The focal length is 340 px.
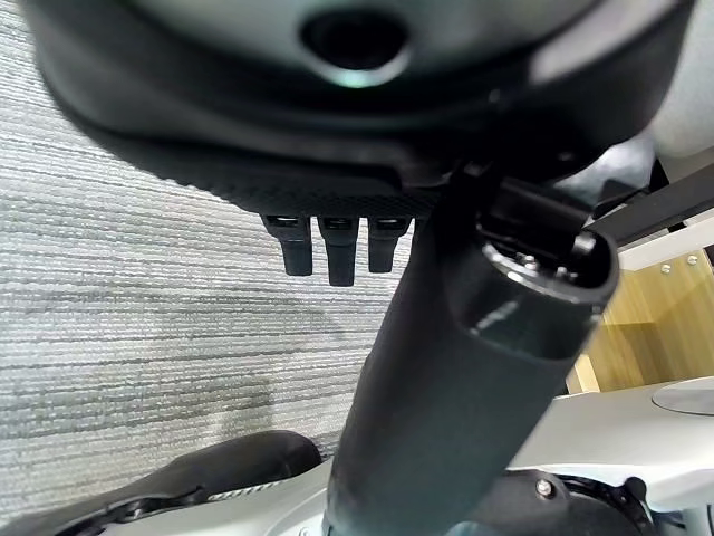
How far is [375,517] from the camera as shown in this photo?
0.269 ft

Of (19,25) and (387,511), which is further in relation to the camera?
(19,25)

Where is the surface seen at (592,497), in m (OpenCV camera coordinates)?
(0.076, 0.074, 0.117)

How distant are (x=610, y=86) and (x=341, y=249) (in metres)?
0.122

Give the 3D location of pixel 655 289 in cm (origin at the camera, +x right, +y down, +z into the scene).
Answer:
(37.7, 0.8, 45.0)

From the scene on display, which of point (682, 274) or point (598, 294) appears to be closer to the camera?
point (598, 294)

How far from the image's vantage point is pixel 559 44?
4.1 centimetres

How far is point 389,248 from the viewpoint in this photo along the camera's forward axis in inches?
5.59

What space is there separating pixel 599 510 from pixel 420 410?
0.321ft

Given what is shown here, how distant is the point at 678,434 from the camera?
0.414 ft

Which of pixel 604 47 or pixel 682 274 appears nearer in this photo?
pixel 604 47

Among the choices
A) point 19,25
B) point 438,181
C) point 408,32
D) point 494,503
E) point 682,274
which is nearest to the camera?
point 408,32

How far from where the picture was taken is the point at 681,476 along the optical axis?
112 millimetres

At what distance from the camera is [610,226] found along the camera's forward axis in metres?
0.289

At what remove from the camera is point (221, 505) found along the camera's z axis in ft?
0.499

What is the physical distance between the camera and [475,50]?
42 millimetres

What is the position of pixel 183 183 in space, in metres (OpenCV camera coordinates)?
(-0.036, -0.019, 0.064)

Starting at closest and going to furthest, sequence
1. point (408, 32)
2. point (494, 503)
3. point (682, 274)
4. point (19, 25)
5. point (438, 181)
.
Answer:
1. point (408, 32)
2. point (438, 181)
3. point (494, 503)
4. point (19, 25)
5. point (682, 274)

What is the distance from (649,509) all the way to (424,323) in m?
0.125

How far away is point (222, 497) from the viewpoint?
0.610 ft

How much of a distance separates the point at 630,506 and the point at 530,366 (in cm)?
10.8

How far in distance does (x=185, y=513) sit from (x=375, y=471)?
132 millimetres
